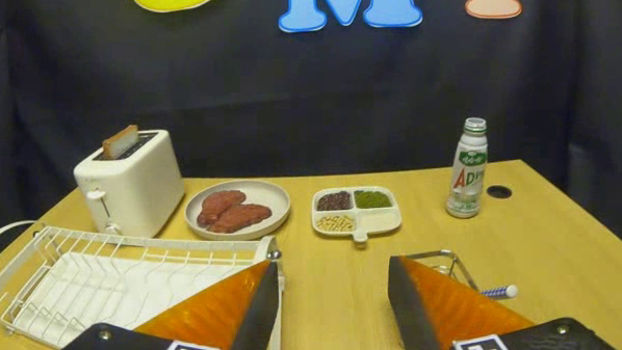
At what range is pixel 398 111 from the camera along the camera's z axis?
808 millimetres

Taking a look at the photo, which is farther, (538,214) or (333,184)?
(333,184)

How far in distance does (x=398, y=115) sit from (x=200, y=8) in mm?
577

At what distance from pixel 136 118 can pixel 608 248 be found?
1071 mm

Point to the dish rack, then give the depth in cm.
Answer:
(95, 273), 43.9 cm

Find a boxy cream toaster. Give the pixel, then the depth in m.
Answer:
[131, 185], 0.501 m

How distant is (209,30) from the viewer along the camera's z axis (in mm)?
716

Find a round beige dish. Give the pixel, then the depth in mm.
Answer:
(237, 209), 625 mm

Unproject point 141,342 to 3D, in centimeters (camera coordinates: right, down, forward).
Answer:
(-4.6, 5.4, 7.4)

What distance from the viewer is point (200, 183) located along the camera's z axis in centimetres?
77.2

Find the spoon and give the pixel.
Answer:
(500, 291)

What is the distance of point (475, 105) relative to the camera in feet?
2.63

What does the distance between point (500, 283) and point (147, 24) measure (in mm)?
943

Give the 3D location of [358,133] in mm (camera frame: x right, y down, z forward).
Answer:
(117, -117, 829)

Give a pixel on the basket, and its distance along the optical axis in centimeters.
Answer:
(433, 258), 47.1 centimeters

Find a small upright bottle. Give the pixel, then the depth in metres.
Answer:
(468, 169), 0.519 metres

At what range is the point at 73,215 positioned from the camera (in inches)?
24.76

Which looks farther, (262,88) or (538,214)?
(262,88)

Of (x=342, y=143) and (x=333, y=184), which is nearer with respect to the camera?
(x=333, y=184)

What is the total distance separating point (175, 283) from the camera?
436 millimetres

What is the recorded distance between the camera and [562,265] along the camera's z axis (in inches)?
15.54

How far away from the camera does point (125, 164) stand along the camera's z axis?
0.50m

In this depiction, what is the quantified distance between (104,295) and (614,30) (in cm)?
129.7
